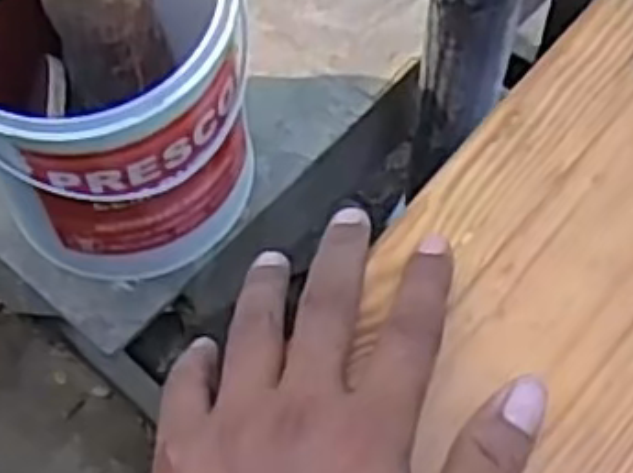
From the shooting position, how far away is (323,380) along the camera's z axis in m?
0.34

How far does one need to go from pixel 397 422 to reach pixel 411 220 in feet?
0.31

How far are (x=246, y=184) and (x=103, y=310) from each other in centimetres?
13.9

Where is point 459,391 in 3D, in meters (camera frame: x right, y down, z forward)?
(0.047, 0.051, 0.365)

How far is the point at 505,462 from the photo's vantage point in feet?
1.07

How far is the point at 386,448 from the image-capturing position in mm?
320

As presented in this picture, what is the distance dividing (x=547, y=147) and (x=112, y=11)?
13.20 inches

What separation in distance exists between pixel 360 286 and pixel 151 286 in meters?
0.39

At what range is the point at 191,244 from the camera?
0.78 meters

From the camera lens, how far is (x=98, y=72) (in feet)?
2.38

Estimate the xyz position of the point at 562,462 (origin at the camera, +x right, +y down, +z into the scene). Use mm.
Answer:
(77, 72, 353)

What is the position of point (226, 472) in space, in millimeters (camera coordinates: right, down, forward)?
(-26, 69, 321)

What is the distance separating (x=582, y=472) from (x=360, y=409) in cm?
7.7

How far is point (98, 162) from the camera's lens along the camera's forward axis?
24.61 inches

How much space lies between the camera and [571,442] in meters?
0.36

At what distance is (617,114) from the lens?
421 mm

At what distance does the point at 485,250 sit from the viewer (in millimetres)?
391
